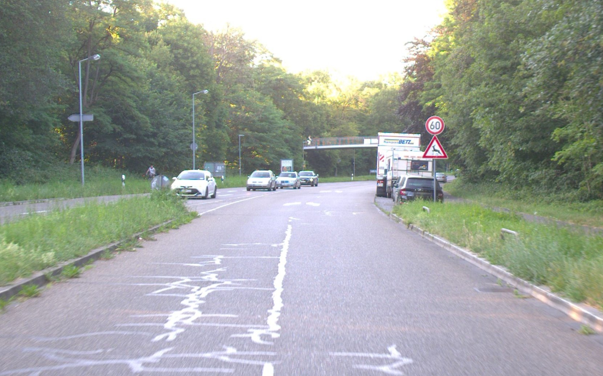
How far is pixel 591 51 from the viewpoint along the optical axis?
62.4 ft

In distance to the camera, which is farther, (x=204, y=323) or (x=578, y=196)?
(x=578, y=196)

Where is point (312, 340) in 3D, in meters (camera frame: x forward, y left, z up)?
(11.31, -0.10, -1.37)

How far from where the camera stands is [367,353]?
1052 centimetres

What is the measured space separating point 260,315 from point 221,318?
0.58m

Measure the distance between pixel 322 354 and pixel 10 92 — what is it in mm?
58927

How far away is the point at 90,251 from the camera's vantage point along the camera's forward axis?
19885 mm

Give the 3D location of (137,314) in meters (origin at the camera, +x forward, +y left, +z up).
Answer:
(13.15, 1.72, -1.33)

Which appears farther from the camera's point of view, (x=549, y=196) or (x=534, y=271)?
(x=549, y=196)

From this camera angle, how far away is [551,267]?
50.8ft

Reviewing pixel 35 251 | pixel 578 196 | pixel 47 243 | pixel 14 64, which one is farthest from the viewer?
pixel 14 64

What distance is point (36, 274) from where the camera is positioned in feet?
51.8

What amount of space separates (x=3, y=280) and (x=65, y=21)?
190ft

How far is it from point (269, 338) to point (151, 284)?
5.46m

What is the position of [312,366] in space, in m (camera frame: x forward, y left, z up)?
(9.87, -0.09, -1.40)

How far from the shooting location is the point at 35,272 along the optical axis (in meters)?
15.9

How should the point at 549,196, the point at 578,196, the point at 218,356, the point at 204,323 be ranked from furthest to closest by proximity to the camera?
1. the point at 549,196
2. the point at 578,196
3. the point at 204,323
4. the point at 218,356

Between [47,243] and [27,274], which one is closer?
[27,274]

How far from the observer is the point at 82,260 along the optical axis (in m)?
17.2

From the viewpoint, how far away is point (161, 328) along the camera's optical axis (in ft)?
39.8

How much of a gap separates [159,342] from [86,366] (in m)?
1.29

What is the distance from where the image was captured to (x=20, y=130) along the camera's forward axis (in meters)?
74.5

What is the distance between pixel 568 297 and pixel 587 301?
27.3 inches
